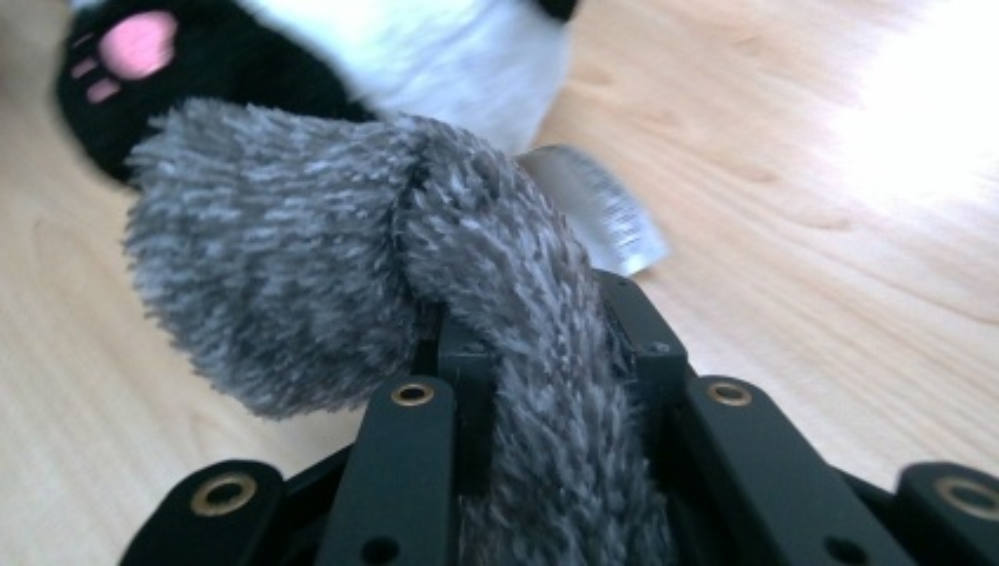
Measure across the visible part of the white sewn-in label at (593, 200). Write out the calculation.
Actual span ≈ 6.0 cm
Opposite edges: (552, 144), (642, 268)
Span in pixels = √((642 − 552)² + (268 − 144)²) = 153 px
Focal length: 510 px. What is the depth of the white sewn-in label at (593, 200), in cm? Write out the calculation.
Depth = focal length × actual span ÷ span in pixels = 510 × 6.0 ÷ 153 = 20.0 cm
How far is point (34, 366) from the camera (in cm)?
20.4
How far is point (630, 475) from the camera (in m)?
0.072
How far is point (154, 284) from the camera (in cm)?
8.9
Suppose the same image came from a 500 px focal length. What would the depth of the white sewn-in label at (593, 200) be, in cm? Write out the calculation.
Depth = focal length × actual span ÷ span in pixels = 500 × 6.0 ÷ 153 = 19.6 cm
